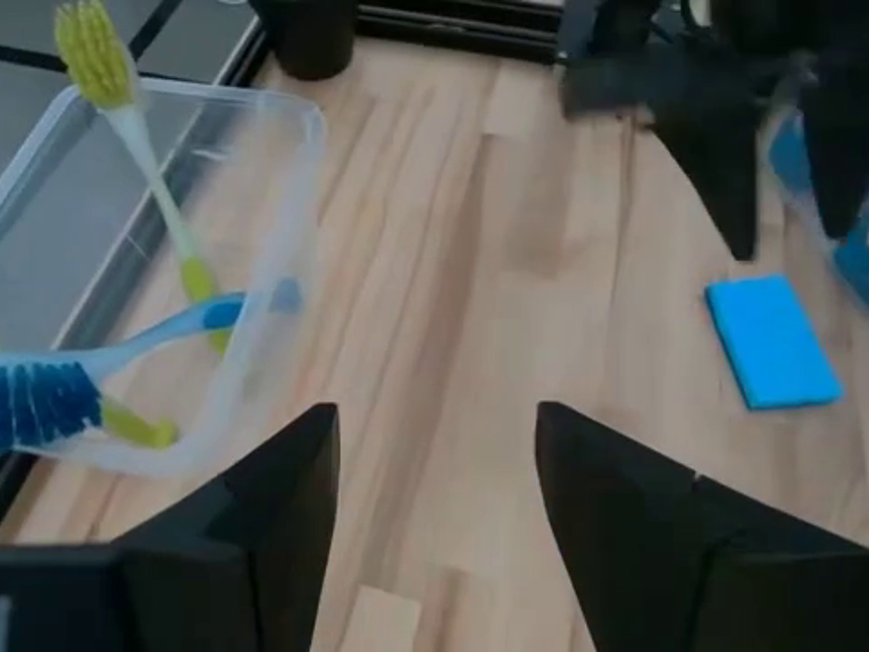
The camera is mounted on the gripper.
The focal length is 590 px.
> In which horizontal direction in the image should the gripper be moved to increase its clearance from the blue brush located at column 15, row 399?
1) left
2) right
2
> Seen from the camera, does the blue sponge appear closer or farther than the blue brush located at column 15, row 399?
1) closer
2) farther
2
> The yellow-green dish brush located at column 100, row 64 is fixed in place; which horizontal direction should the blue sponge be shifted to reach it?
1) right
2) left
2
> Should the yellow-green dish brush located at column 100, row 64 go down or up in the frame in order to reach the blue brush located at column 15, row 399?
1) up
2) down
2
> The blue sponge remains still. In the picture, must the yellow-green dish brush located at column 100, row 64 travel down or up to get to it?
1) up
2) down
2
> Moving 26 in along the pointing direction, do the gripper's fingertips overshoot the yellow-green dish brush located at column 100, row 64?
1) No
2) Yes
2
